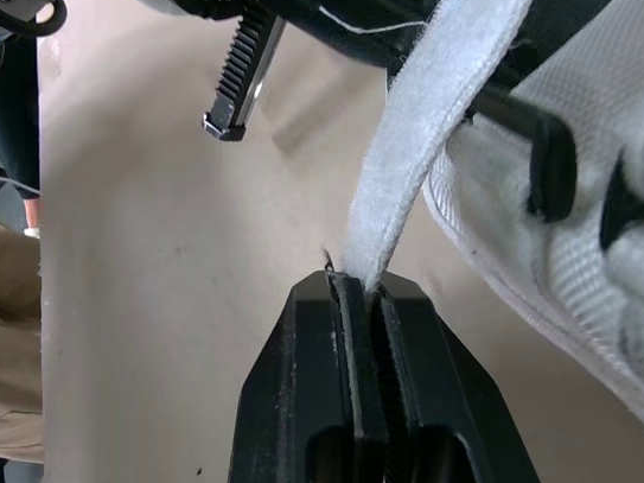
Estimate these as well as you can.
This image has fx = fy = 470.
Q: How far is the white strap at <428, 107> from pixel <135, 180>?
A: 173 mm
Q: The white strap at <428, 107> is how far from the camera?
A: 68 mm
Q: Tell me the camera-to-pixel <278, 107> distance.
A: 180 mm
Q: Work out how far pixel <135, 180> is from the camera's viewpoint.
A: 209 mm
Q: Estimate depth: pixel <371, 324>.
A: 75 mm
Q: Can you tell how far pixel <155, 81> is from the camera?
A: 230 mm
